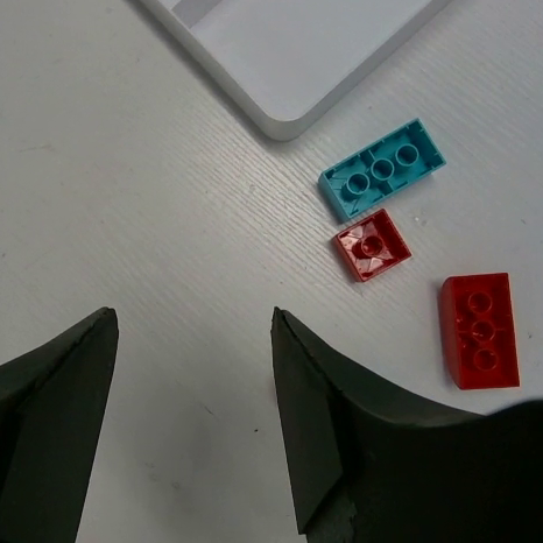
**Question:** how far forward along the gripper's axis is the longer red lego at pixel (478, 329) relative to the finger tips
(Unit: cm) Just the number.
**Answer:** 5.7

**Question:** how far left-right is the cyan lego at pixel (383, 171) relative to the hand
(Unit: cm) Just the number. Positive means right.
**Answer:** 10.7

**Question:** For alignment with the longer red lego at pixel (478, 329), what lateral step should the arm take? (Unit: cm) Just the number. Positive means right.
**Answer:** 15.8

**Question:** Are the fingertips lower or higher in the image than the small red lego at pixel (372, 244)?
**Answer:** lower

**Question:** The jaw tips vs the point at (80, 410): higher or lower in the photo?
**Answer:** higher

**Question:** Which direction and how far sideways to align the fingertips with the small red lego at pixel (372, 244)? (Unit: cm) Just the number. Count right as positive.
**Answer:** 10.0

